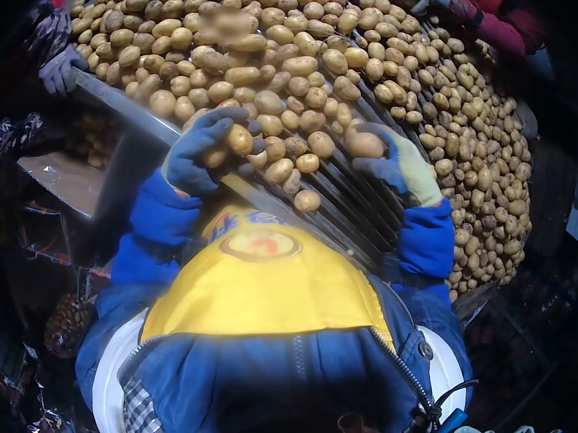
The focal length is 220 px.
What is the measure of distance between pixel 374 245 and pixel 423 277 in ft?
0.705

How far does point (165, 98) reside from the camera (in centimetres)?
28.6

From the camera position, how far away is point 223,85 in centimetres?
30.1

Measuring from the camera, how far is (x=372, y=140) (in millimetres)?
319

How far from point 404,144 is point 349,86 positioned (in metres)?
0.151

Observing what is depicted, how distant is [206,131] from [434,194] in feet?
1.067

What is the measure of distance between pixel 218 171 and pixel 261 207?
150 mm

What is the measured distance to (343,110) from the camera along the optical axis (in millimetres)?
375

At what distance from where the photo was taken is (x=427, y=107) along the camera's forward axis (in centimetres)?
40.8

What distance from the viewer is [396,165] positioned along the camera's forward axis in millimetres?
300

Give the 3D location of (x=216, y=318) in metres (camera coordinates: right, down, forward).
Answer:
(-0.048, 0.066, 0.129)

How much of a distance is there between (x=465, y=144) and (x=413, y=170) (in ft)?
1.130

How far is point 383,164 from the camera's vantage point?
30.8cm

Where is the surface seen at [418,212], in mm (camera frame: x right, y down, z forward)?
(192, -10, 291)

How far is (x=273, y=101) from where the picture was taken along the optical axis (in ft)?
1.090

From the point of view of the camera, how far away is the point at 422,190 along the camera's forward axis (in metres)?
0.285

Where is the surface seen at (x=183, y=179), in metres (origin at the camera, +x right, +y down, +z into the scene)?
(-0.134, -0.050, 0.261)
